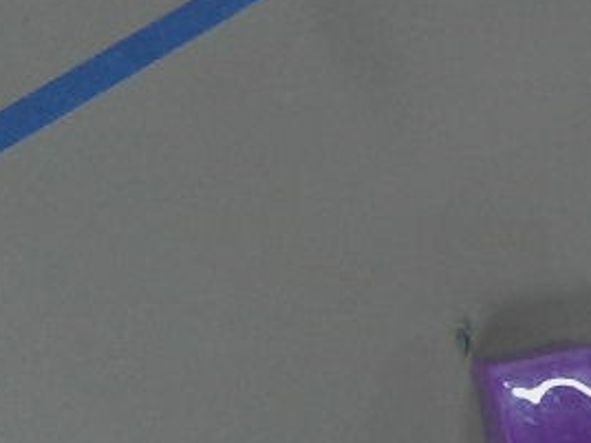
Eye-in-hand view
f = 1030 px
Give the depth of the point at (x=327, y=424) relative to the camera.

0.291 m

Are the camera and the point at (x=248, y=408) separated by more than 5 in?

yes

